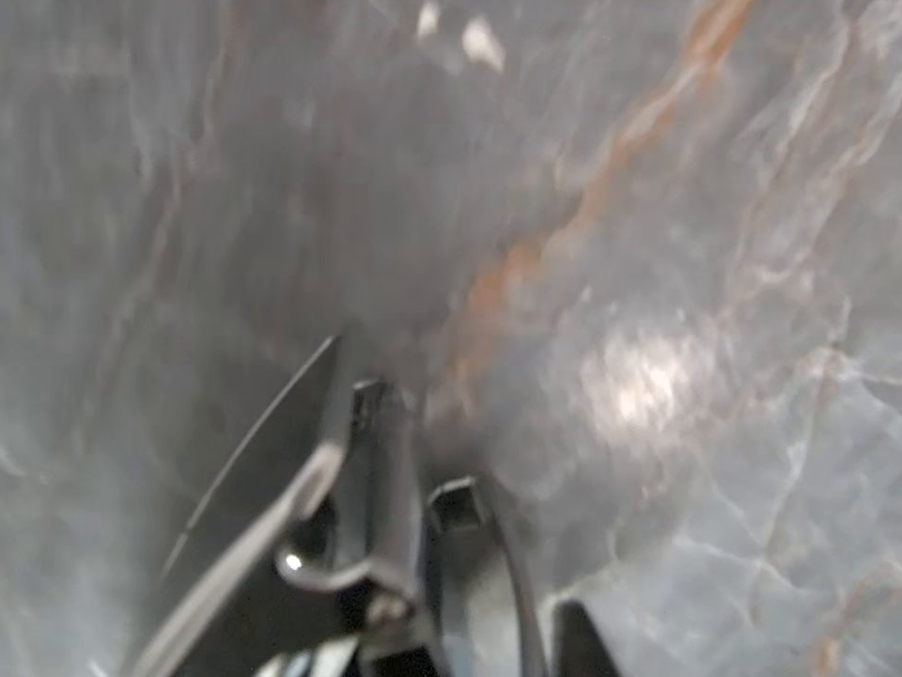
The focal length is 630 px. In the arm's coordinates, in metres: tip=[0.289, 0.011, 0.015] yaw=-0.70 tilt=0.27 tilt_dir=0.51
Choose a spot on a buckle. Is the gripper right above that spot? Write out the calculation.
Buckle: at (391, 533)
Spot straight below the gripper: (498, 629)
Gap right in the image ≈ -0.015 m
Gap up in the image ≈ 0.025 m
Image right, in the arm's axes = (cos(yaw), sin(yaw)) = (cos(-0.70), sin(-0.70)) = (0.765, -0.644)
Image up, in the arm's axes = (-sin(yaw), cos(yaw)) = (0.644, 0.765)
Move = gap right × image right + gap up × image up = -0.015 × (0.765, -0.644) + 0.025 × (0.644, 0.765) = (0.005, 0.029) m
Target = tip + move = (0.289, 0.011) + (0.005, 0.029) = (0.294, 0.040) m
Distance to move = √(0.005² + 0.029²) = 0.029 m
Lined up (within 0.02 m)? 0.029 ≥ 0.02, so no
